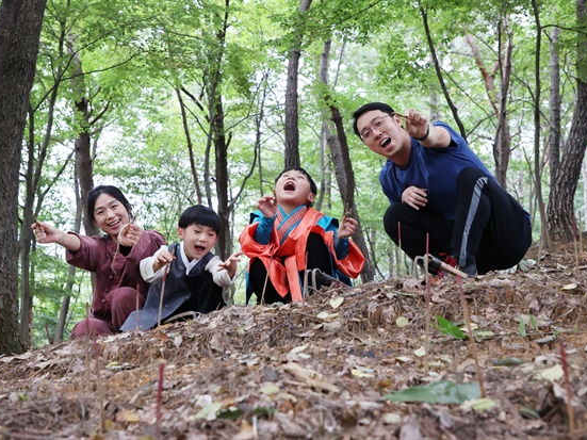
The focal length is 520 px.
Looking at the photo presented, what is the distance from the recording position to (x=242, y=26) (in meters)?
10.1

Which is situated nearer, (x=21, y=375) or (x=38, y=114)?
(x=21, y=375)

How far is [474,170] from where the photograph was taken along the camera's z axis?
3441mm

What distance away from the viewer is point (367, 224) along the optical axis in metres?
16.2

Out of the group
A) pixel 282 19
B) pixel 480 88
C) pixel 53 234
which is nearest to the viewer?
pixel 53 234

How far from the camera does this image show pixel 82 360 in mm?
2656

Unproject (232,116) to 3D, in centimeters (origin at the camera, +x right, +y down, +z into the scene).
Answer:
(-136, -231, 1153)

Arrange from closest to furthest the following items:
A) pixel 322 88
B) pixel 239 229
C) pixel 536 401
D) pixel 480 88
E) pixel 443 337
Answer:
pixel 536 401 → pixel 443 337 → pixel 322 88 → pixel 480 88 → pixel 239 229

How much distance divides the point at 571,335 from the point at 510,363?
56cm

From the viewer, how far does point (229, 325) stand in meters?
2.82

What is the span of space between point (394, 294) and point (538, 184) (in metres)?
4.48

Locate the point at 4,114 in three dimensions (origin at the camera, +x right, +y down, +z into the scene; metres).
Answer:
(-2.31, -0.84, 4.12)

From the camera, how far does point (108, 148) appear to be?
55.6 feet

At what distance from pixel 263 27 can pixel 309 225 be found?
25.5 ft

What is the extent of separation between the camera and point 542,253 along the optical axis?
20.1 ft

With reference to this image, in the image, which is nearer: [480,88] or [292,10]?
[292,10]

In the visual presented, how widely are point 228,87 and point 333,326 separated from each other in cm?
775

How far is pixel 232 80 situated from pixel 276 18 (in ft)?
7.53

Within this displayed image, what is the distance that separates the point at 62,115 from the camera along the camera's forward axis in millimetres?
9889

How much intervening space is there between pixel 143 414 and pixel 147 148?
14.1m

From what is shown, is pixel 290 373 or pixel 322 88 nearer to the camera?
pixel 290 373

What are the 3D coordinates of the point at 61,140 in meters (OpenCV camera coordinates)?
(-5.42, -1.86, 12.01)

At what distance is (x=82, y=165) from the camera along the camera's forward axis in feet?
32.0
